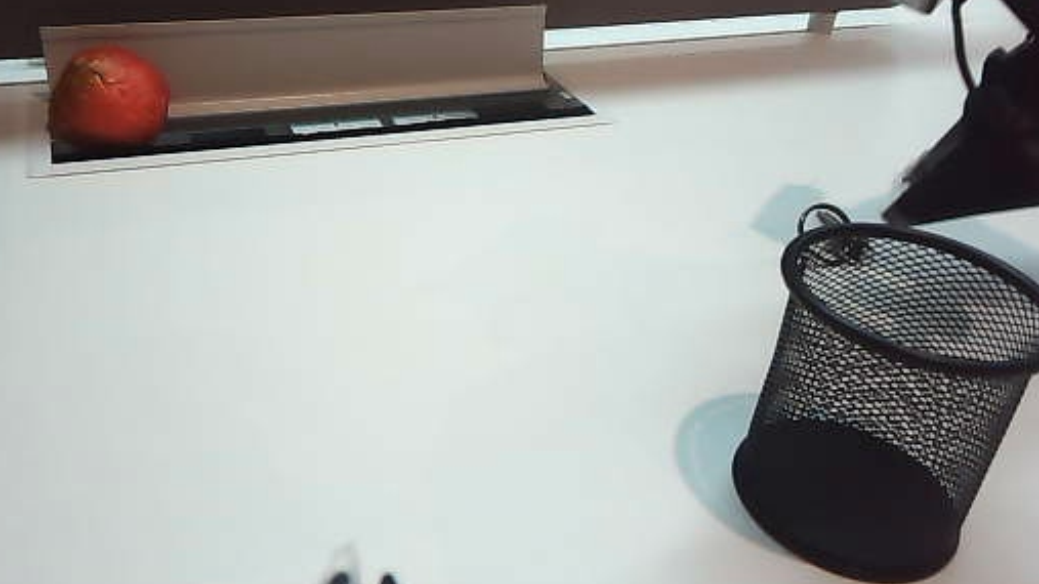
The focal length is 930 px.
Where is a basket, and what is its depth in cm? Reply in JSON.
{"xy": [902, 371], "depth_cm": 28.4}
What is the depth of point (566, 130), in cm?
66.1
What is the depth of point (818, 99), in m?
0.738
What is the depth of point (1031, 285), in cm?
31.9
